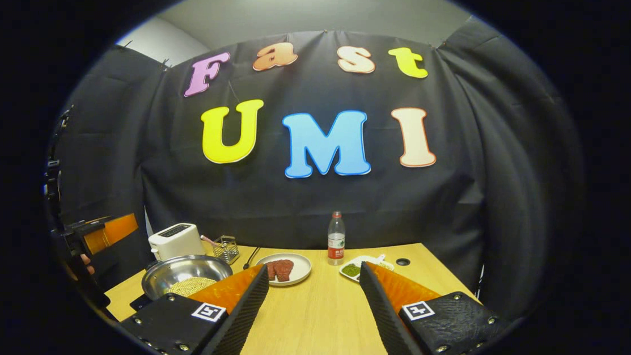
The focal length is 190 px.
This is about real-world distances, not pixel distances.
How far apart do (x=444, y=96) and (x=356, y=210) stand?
0.79 m

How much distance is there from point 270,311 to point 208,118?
91.8 centimetres

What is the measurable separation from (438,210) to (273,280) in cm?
72.7

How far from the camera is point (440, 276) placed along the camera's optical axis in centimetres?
40.2

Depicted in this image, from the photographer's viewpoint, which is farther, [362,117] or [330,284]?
[362,117]

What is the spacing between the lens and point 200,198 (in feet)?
2.43

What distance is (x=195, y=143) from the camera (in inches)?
29.16

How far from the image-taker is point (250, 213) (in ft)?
2.40

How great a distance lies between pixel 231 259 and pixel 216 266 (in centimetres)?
18.2

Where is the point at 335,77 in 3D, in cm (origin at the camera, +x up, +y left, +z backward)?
(52.5, -9.2, -71.6)

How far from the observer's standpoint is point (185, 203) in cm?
74.4

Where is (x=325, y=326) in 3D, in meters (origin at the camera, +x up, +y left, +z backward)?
(-0.389, -0.025, -0.283)

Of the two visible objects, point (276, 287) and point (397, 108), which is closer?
point (276, 287)

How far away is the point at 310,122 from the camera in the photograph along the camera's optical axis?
722mm

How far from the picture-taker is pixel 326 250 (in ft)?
2.28

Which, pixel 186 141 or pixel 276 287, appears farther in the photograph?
pixel 186 141

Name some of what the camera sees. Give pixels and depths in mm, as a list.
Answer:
- wooden table [316,324]: 294 mm

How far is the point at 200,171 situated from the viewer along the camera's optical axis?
740mm
